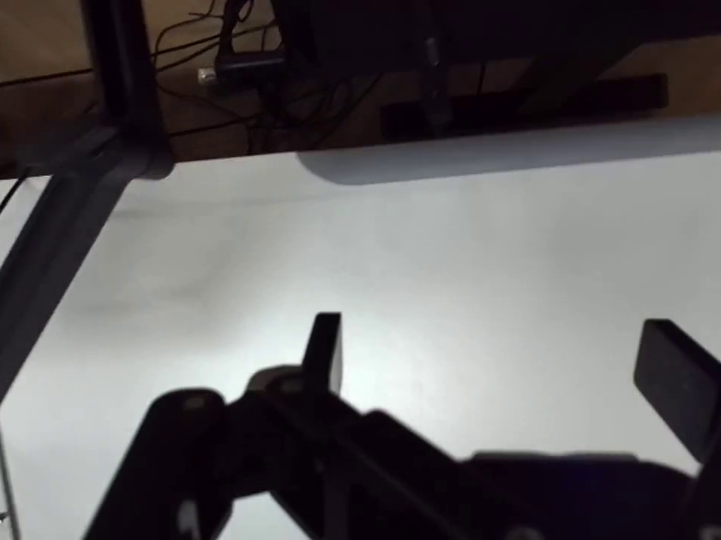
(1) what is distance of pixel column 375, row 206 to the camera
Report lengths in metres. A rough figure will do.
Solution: 0.50
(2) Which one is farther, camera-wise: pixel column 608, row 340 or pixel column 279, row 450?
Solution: pixel column 608, row 340
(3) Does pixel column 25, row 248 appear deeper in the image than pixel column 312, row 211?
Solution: no
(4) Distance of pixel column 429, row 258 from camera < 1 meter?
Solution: yes
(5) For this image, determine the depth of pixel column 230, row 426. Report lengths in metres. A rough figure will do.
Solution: 0.11
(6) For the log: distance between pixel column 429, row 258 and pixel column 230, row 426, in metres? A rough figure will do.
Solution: 0.40
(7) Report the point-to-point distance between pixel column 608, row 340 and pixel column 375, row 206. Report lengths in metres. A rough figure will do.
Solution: 0.25
